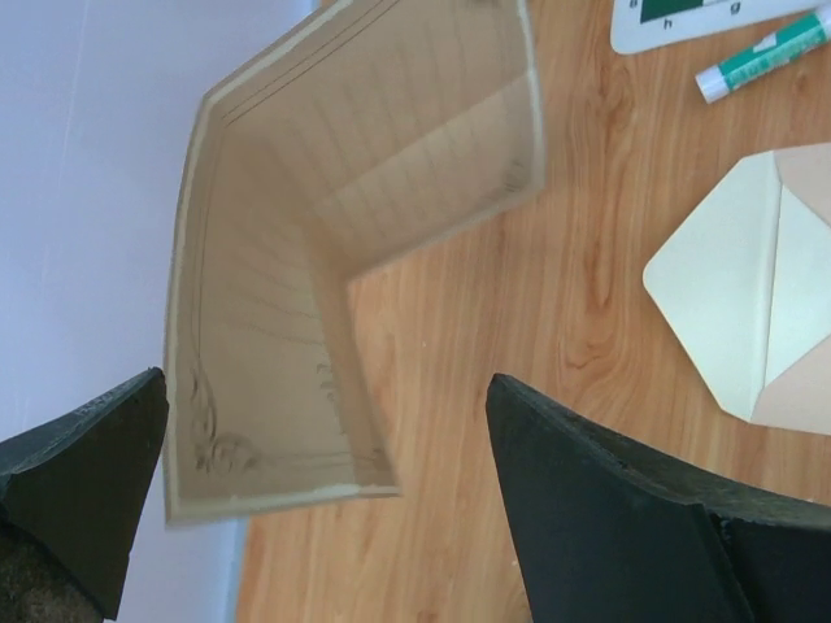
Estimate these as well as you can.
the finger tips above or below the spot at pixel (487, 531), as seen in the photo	above
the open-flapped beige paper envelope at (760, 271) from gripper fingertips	31.1 centimetres
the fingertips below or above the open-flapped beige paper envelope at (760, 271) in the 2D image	below
